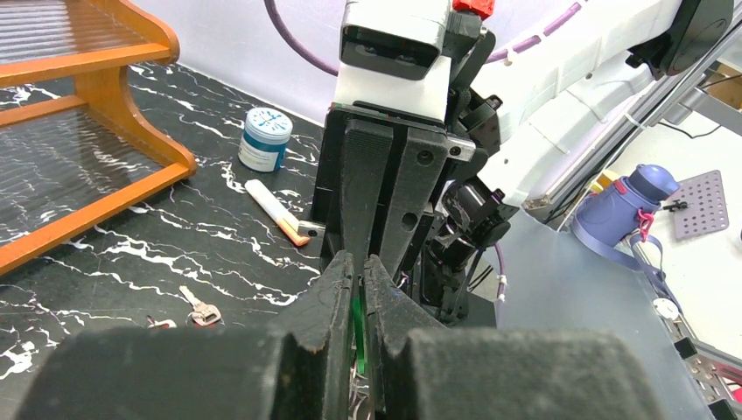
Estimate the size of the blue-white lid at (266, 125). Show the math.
Real size: about 6.2 cm
Edges: (245, 120), (290, 131)
Size in the image = sqrt((290 - 245)^2 + (131 - 120)^2) = 46 px
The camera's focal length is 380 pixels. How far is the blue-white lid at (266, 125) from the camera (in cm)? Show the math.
Distance from the camera = focal length * real size / size in the image = 380 * 6.2 / 46 = 51.2 cm
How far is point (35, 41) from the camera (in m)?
0.326
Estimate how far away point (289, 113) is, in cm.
70.3
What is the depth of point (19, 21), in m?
0.343
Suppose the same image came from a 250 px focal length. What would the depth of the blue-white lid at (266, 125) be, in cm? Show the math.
Distance from the camera = focal length * real size / size in the image = 250 * 6.2 / 46 = 33.7 cm
